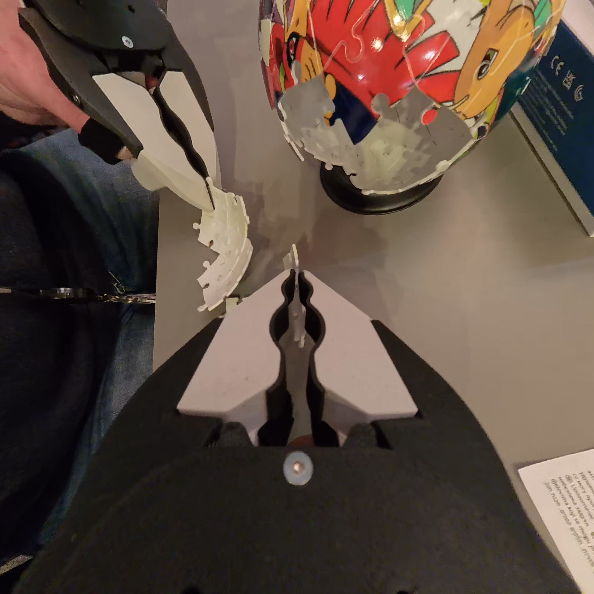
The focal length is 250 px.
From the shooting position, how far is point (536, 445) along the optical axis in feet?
0.41

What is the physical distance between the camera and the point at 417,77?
0.09 m

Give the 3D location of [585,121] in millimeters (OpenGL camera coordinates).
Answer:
(148, 90, -128)

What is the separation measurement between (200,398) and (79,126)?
209mm

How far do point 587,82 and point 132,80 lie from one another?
0.26 metres

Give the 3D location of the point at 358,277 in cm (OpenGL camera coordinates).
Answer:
(4.3, 1.3, -17.4)

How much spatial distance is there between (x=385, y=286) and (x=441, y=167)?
2.89 inches

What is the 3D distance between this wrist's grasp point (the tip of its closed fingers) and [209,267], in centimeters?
9.1

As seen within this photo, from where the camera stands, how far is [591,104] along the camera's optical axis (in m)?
0.12

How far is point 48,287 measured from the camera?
208mm

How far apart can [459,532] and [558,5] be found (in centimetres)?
16.2

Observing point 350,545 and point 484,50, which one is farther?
point 484,50

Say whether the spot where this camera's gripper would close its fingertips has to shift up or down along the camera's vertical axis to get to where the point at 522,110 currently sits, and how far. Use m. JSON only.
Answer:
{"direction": "up", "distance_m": 0.110}

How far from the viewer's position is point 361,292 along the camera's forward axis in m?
0.17

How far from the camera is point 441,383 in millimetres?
72

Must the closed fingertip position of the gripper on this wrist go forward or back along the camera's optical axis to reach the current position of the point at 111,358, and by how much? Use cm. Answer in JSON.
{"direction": "forward", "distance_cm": 9.4}

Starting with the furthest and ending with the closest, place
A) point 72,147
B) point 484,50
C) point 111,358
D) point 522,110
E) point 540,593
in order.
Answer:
point 72,147, point 111,358, point 522,110, point 484,50, point 540,593

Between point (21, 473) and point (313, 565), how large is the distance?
0.23 m

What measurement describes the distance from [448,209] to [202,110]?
196 millimetres

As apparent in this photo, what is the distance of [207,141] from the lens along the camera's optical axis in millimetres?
192

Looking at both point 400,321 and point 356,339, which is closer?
point 356,339

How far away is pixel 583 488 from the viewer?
0.383 feet

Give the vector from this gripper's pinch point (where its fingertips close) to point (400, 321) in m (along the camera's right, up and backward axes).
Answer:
(0.066, -0.030, -0.007)

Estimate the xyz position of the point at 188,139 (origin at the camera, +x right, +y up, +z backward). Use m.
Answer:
(-0.080, 0.116, -0.184)

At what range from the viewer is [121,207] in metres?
0.31

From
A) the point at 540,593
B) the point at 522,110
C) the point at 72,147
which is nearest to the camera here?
the point at 540,593

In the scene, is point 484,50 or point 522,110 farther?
point 522,110
